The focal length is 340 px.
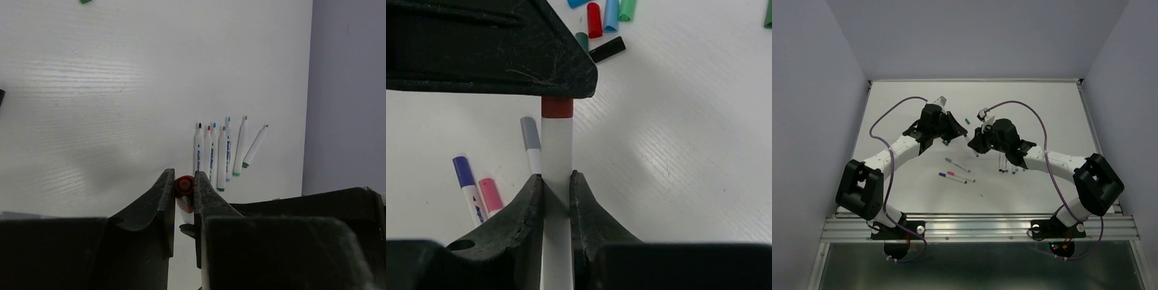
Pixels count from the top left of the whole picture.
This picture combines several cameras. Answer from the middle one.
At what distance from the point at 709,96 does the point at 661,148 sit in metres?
0.054

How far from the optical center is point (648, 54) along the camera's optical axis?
0.910 ft

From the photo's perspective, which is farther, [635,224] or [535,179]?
[635,224]

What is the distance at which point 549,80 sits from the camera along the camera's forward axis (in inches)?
4.69

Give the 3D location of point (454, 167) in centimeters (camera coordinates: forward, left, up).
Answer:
(31.1, 11.8, -2.1)

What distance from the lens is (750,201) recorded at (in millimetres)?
233

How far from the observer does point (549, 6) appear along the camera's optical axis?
0.364 ft

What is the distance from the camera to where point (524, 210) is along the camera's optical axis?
9.9cm

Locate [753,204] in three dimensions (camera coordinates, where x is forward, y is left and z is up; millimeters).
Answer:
(232, -120, -41)

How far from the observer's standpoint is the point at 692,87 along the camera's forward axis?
261 millimetres

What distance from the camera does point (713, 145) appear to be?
248 mm

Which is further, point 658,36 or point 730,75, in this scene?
point 658,36

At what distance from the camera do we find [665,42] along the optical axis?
275mm

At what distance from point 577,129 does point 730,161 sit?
0.120m

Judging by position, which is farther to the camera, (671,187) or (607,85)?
(607,85)

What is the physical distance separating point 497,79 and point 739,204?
196mm

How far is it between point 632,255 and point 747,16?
282mm
